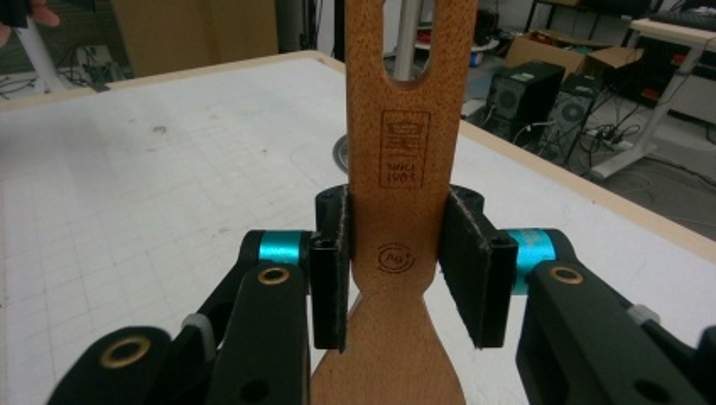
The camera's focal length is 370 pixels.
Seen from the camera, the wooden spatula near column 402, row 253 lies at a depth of 0.09 m.
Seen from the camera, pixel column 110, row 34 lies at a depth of 2.23 m.
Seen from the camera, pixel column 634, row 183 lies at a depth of 1.57 m.
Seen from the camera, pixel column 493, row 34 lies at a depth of 3.05 m.
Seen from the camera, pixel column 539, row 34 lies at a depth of 2.52 m.
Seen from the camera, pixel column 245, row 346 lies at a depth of 0.05 m.
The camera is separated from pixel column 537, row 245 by 0.08 m.
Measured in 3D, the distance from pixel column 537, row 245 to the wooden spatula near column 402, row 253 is 0.03 m.
